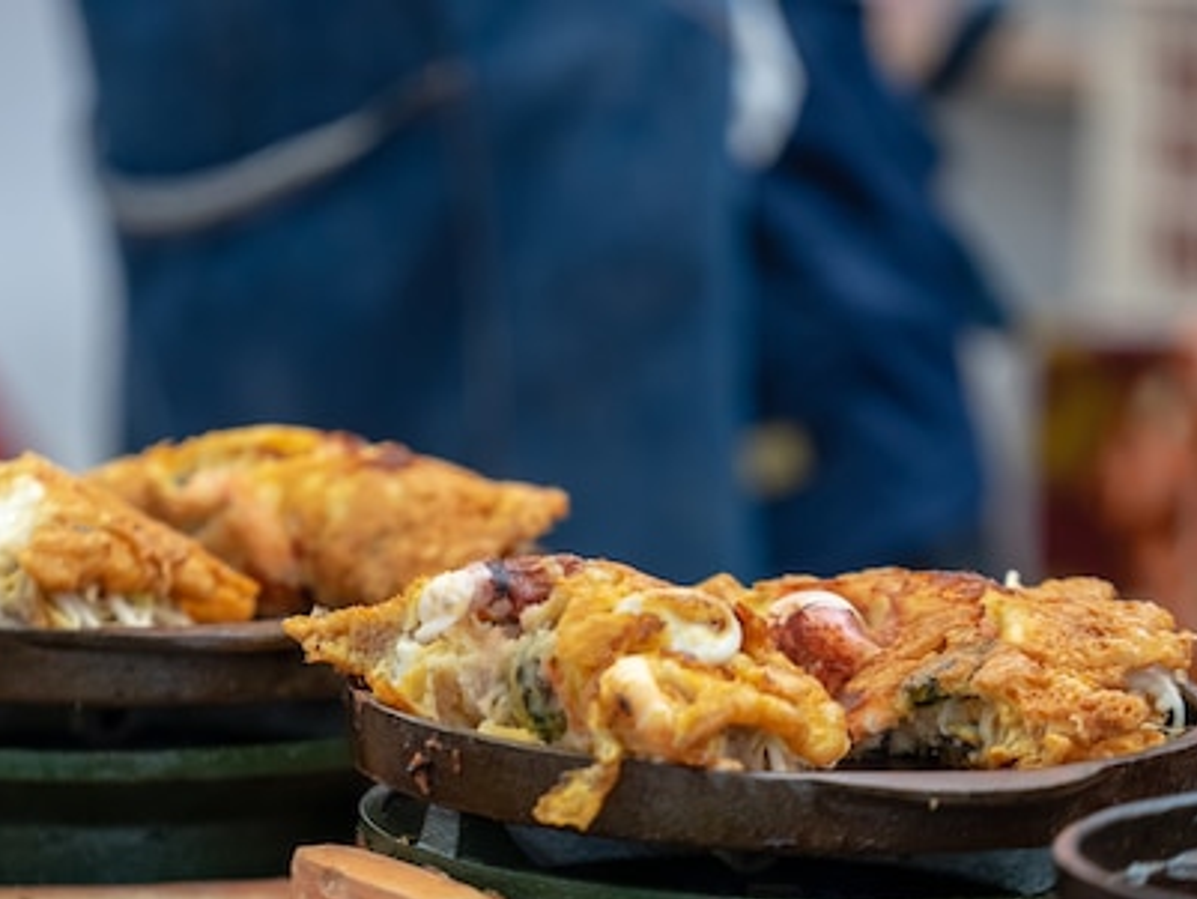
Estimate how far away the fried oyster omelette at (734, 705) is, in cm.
158.4
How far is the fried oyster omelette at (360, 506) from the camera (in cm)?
179.9
